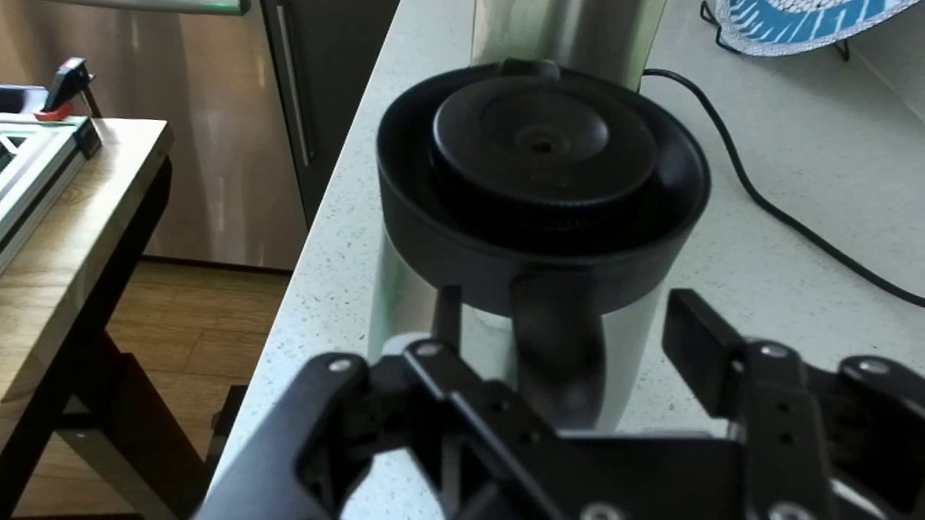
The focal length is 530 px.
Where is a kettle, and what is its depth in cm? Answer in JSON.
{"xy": [544, 174], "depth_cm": 18.8}
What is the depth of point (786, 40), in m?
0.63
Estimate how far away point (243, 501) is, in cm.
7.9
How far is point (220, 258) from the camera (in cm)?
146.5
